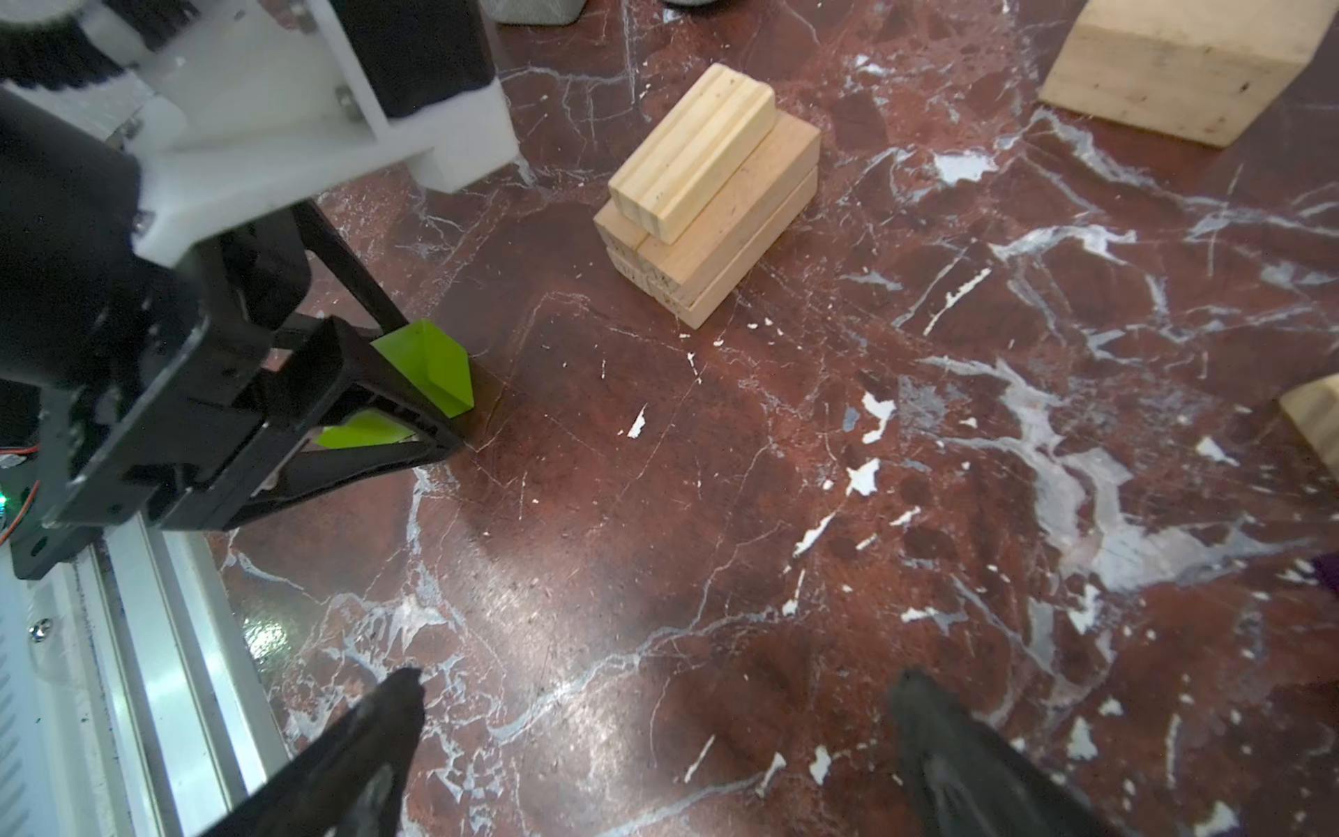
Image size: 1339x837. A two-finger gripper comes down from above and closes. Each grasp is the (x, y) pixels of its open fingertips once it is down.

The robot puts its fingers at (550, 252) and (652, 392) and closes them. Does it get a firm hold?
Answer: No

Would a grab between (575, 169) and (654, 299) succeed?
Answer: No

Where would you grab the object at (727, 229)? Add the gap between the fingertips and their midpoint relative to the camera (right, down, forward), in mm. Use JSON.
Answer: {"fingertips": [[590, 213], [733, 340]], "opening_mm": 90, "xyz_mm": [1, -57, 191]}

